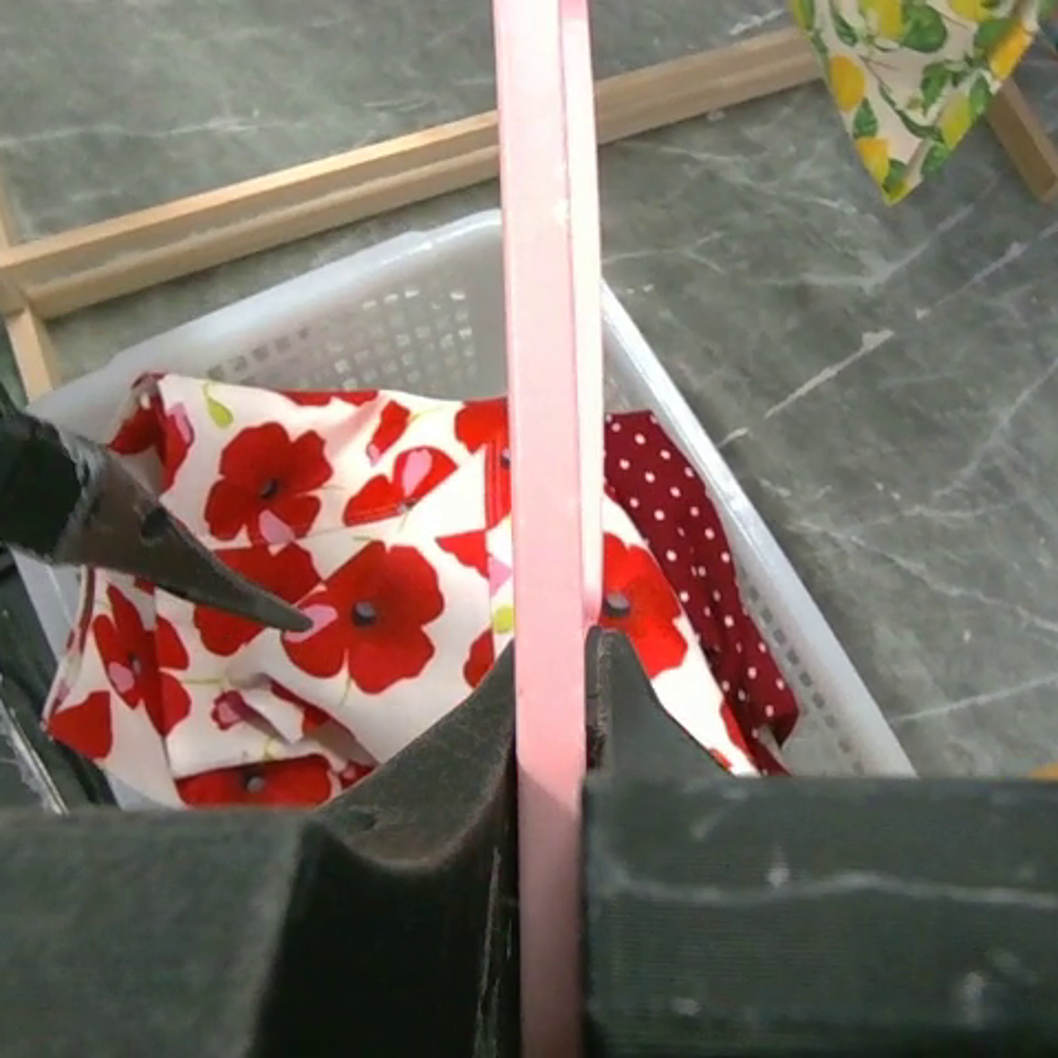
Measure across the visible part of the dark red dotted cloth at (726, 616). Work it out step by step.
Actual size ≈ 15.2 cm
Edge pixels: (615, 415), (790, 732)
Size in the image = √((790 − 615)² + (732 − 415)²) = 362 px
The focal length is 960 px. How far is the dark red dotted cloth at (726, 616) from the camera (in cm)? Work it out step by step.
Distance from the camera = focal length × actual size ÷ size in the image = 960 × 15.2 ÷ 362 = 40.3 cm
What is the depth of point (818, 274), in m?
0.572
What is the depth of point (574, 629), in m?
0.091
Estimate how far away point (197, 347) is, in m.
0.399
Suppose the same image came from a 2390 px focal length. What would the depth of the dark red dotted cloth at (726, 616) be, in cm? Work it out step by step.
Distance from the camera = focal length × actual size ÷ size in the image = 2390 × 15.2 ÷ 362 = 100.4 cm
